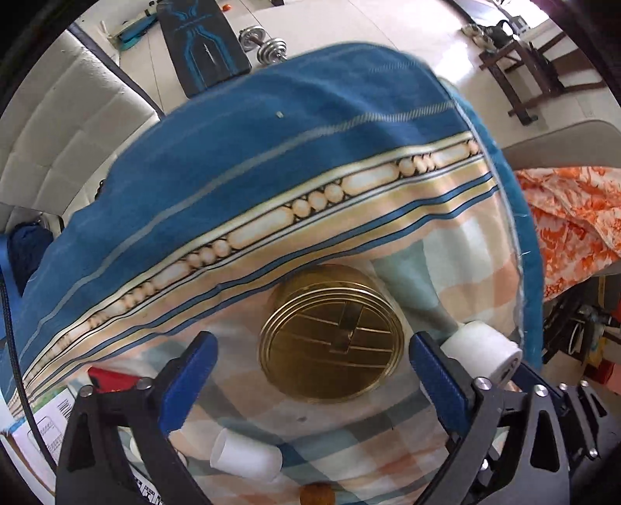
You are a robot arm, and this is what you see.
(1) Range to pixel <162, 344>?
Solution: 11.5 centimetres.
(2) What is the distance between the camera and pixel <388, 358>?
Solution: 9.9 centimetres.
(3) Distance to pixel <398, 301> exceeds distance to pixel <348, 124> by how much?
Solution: 2.1 centimetres.
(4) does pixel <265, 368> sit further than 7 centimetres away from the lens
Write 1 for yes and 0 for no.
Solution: 1
